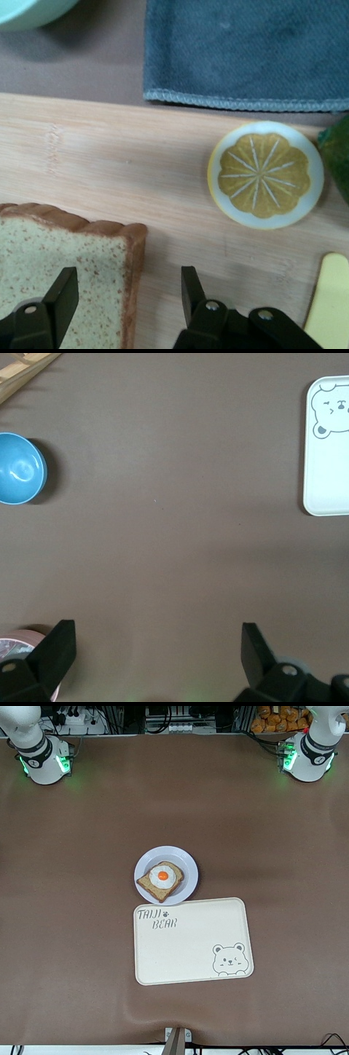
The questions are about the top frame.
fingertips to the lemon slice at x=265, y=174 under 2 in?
nope
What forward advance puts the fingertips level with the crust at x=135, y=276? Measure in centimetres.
1.6
